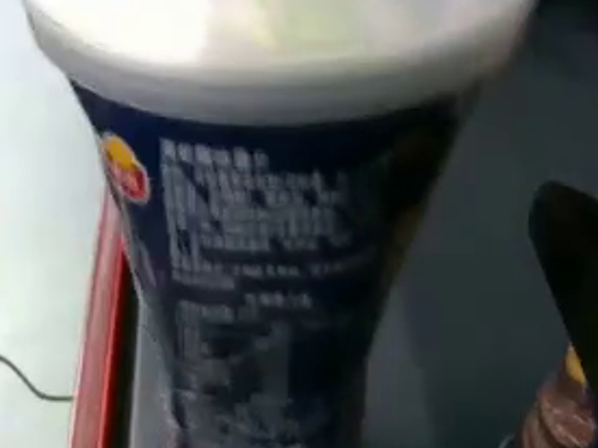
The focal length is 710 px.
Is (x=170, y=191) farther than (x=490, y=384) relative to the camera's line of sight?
No

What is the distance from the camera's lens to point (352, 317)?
0.111 meters

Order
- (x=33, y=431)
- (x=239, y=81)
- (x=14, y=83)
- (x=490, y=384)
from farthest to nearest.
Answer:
(x=14, y=83) > (x=33, y=431) > (x=490, y=384) > (x=239, y=81)

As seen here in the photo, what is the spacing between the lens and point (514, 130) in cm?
41.6

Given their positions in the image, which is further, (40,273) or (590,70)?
(40,273)

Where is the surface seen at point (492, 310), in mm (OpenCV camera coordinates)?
(84, 39, 330)

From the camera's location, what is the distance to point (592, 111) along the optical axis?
432 millimetres

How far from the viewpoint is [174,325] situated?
112mm

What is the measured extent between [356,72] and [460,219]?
30.1 centimetres

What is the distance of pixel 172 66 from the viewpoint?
75 mm

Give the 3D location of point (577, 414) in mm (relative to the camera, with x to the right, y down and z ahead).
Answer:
(76, 53, 208)

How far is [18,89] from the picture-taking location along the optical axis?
1877 mm

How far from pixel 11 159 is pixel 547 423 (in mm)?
1685

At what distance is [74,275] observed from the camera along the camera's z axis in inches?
56.93

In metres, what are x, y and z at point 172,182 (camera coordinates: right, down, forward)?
(-0.016, -0.005, 0.086)

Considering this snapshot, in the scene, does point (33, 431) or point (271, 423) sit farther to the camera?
point (33, 431)

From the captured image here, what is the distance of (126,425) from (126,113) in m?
0.228

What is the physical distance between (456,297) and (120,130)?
0.269m

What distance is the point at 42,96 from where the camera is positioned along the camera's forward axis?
185.2cm

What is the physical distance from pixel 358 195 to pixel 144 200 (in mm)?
28

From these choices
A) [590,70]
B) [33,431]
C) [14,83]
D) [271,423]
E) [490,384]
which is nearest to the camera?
[271,423]

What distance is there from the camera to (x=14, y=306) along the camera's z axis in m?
1.403
